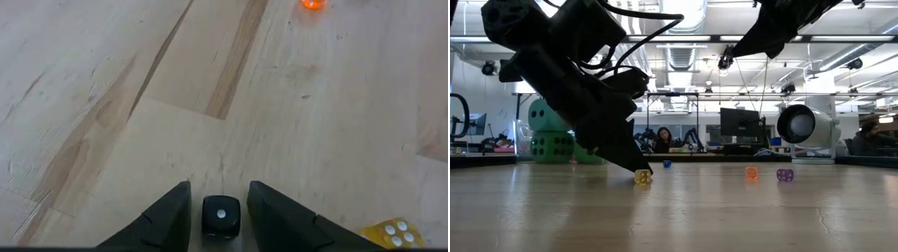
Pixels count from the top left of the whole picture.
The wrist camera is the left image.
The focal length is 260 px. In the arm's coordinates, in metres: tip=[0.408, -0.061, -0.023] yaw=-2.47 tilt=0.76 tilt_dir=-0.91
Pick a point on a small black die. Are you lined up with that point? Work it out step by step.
Small black die: pixel (221, 216)
Spot straight below the gripper: (222, 192)
Gap right in the image ~ -0.002 m
Gap up in the image ~ -0.012 m
Image right, in the arm's axes = (cos(yaw), sin(yaw)) = (cos(-2.47), sin(-2.47)) = (-0.783, -0.622)
Image up, in the arm's axes = (-sin(yaw), cos(yaw)) = (0.622, -0.783)
Move = gap right * image right + gap up * image up = -0.002 * (-0.783, -0.622) + (-0.012) * (0.622, -0.783) = (-0.006, 0.011) m
Target = tip + move = (0.408, -0.061) + (-0.006, 0.011) = (0.402, -0.050) m
Distance to move = sqrt((-0.006)**2 + 0.011**2) = 0.013 m
Lined up (within 0.02 m)? 0.013 < 0.02, so yes
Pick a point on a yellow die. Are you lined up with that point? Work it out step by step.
Yellow die: pixel (396, 232)
Spot straight below the gripper: (222, 192)
Gap right in the image ~ 0.060 m
Gap up in the image ~ -0.018 m
Image right, in the arm's axes = (cos(yaw), sin(yaw)) = (cos(-2.47), sin(-2.47)) = (-0.783, -0.622)
Image up, in the arm's axes = (-sin(yaw), cos(yaw)) = (0.622, -0.783)
Move = gap right * image right + gap up * image up = 0.060 * (-0.783, -0.622) + (-0.018) * (0.622, -0.783) = (-0.058, -0.023) m
Target = tip + move = (0.408, -0.061) + (-0.058, -0.023) = (0.350, -0.084) m
Distance to move = sqrt((-0.058)**2 + (-0.023)**2) = 0.062 m
Lined up (within 0.02 m)? 0.062 >= 0.02, so no
